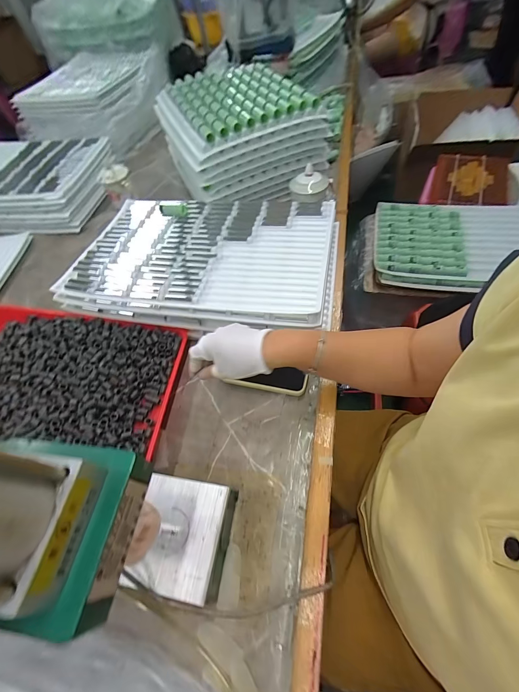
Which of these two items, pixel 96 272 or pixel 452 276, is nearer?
pixel 96 272

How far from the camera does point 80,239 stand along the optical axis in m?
0.858

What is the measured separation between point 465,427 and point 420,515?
11.1 centimetres

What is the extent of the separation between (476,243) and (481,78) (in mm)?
1533

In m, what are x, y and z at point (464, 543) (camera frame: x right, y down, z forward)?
(0.155, 0.151, 0.212)

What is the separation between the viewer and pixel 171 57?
1.380m

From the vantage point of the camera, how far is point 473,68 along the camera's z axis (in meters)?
1.671

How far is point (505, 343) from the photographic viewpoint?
0.685 ft

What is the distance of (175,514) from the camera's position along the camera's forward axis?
0.368 m

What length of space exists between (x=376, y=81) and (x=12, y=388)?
210.3 centimetres

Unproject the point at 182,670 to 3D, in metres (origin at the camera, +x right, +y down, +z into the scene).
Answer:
(-0.085, 0.361, 0.314)

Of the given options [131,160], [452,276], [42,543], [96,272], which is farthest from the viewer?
[131,160]

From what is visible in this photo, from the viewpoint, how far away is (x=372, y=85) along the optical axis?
1.551 m

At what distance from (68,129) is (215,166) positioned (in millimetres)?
722

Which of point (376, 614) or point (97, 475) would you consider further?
point (376, 614)

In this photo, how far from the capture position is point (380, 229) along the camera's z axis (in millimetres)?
914

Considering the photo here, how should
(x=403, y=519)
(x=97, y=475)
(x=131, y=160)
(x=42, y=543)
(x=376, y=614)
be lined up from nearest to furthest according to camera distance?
(x=42, y=543) → (x=97, y=475) → (x=403, y=519) → (x=376, y=614) → (x=131, y=160)

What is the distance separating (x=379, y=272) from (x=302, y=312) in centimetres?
49.6

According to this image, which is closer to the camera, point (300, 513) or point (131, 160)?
point (300, 513)

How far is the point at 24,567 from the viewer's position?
0.150 m

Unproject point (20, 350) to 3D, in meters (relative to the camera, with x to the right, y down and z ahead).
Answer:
(-0.416, 0.011, 0.527)

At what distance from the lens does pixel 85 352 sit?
0.522 metres

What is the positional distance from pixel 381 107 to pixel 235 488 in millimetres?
2015
